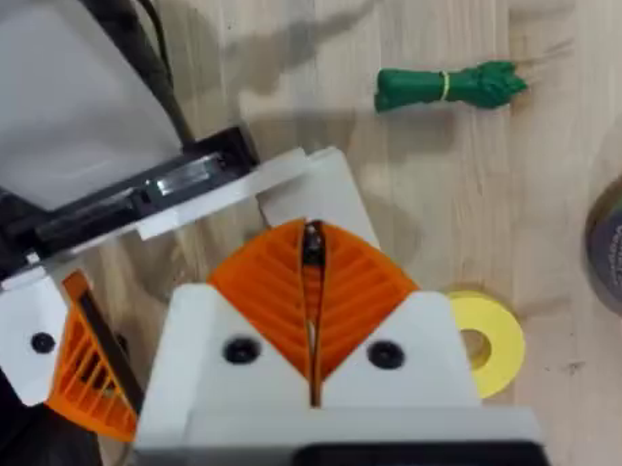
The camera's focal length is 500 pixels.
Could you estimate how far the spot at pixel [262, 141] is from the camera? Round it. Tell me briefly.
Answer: I'd say 37 cm.
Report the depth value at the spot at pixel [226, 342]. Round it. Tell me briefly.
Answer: 14 cm.
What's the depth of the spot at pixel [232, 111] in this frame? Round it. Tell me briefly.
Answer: It's about 37 cm away.
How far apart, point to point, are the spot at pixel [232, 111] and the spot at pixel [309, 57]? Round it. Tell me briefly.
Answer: I'd say 7 cm.
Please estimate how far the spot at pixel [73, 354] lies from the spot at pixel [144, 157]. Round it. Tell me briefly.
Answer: Roughly 11 cm in a straight line.
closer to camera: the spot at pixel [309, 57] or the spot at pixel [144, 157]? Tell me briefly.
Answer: Should be the spot at pixel [144, 157].
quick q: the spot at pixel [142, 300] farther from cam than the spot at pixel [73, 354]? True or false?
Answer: True
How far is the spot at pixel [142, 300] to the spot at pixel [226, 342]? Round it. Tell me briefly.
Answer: Somewhere around 29 cm.
